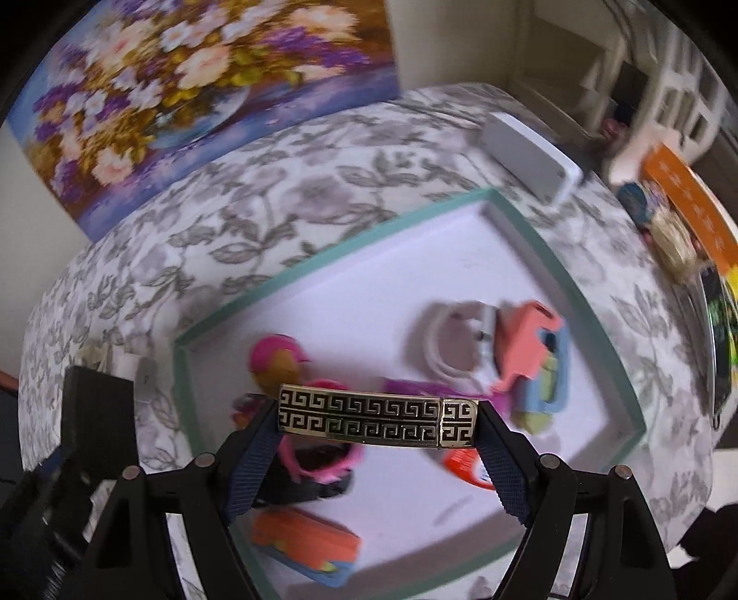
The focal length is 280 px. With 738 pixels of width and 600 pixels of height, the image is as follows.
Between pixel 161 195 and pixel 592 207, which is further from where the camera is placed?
pixel 161 195

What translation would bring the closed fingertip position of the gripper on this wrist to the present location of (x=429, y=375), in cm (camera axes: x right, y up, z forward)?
(3.5, 0.3, 5.1)

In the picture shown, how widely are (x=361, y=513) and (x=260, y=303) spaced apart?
164 mm

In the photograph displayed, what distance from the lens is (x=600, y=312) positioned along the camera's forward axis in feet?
0.59

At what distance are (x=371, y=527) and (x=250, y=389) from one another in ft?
0.42

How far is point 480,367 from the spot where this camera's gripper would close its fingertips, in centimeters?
5.5

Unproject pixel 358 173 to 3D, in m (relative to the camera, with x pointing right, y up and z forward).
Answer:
(-0.016, 0.150, 0.254)

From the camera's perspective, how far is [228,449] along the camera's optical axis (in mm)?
77

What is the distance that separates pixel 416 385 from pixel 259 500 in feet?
0.40

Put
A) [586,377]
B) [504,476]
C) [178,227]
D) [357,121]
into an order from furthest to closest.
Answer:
[357,121]
[178,227]
[586,377]
[504,476]

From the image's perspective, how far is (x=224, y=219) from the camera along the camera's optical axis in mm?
255

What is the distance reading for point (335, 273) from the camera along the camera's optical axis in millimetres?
211

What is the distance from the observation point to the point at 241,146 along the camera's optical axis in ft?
1.01

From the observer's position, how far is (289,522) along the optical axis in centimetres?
14.0

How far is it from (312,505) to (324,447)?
0.181ft

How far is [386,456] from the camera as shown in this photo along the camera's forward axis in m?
0.17

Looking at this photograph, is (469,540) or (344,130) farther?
(344,130)

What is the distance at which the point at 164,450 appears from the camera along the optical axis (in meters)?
0.18

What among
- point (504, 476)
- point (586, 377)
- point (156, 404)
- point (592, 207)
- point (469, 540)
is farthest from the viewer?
point (592, 207)

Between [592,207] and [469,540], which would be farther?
[592,207]

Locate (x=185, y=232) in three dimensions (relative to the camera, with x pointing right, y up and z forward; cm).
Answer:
(-21.3, 10.4, 25.6)

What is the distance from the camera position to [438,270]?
20.6 centimetres

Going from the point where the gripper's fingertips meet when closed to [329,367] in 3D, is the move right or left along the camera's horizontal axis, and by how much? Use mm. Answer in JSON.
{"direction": "left", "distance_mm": 32}

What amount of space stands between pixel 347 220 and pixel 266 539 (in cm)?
25.3

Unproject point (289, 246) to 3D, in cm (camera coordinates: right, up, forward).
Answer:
(-7.3, 6.7, 23.1)

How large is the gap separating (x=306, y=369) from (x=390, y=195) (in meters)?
0.17

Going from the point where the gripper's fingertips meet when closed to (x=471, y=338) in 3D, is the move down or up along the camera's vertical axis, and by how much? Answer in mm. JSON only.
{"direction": "up", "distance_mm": 29}
